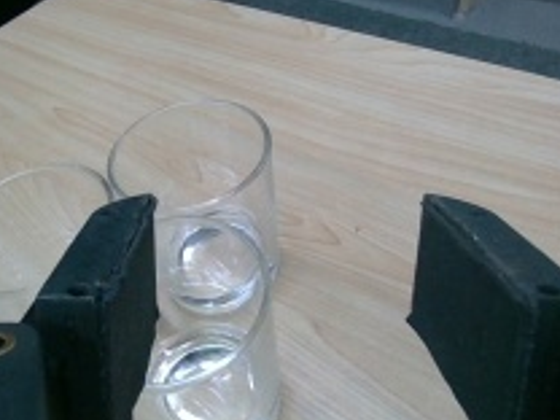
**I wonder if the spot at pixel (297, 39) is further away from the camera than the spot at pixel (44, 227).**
Yes.

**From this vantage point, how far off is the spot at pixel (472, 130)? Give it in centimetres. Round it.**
37 cm.

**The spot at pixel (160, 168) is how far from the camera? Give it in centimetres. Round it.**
27 cm.

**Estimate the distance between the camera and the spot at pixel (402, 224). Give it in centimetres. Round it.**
32 cm.

